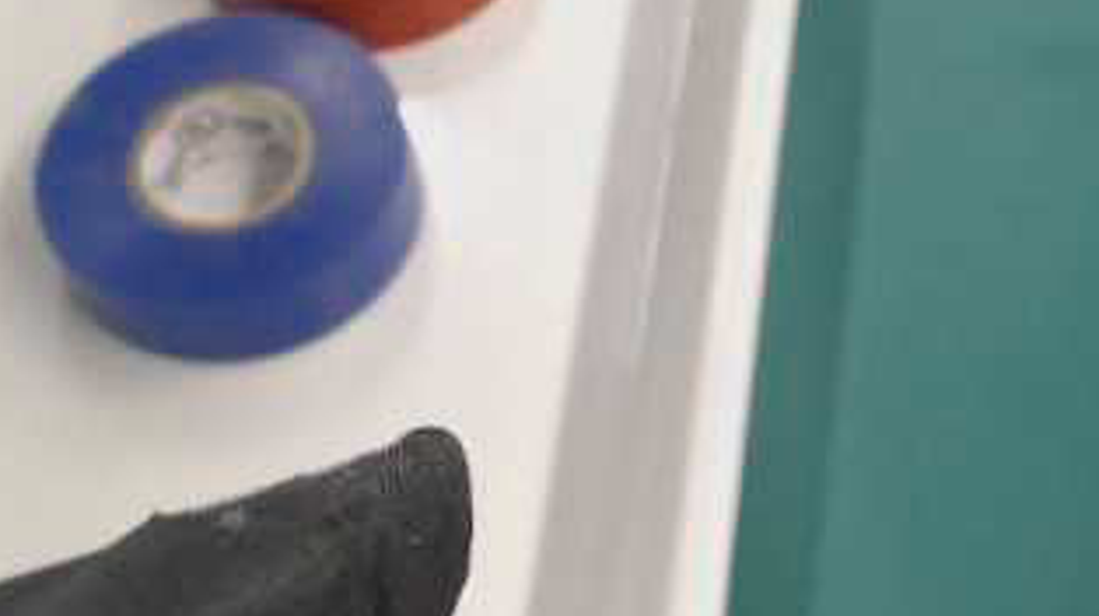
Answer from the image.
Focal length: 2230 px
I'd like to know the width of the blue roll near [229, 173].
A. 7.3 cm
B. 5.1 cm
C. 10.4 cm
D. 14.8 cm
A

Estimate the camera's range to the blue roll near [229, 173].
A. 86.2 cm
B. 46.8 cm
B

